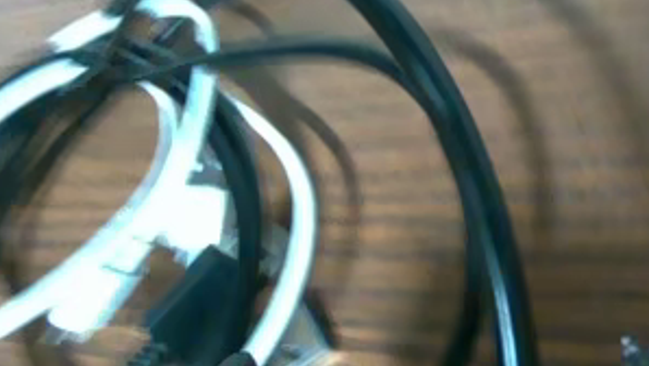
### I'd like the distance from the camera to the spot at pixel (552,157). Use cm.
13.9 cm, roughly.

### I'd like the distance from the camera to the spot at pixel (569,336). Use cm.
12.4 cm, roughly.

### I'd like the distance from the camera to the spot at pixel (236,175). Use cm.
15.6 cm, roughly.

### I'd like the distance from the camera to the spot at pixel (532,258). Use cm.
13.3 cm, roughly.

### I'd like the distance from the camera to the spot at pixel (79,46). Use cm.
20.9 cm, roughly.

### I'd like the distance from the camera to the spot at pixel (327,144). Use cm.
16.5 cm, roughly.

